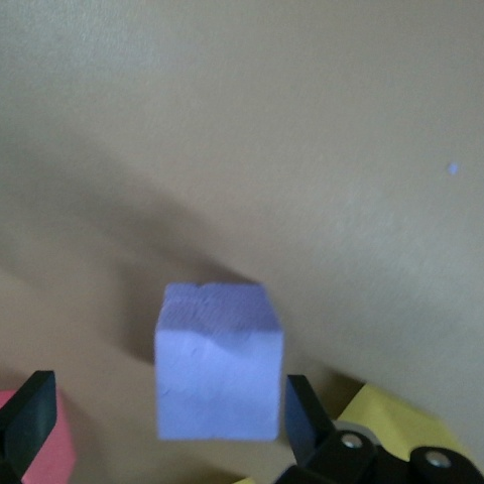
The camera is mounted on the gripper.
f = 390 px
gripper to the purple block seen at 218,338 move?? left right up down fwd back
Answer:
right 2.0 cm / up 2.1 cm / forward 0.9 cm
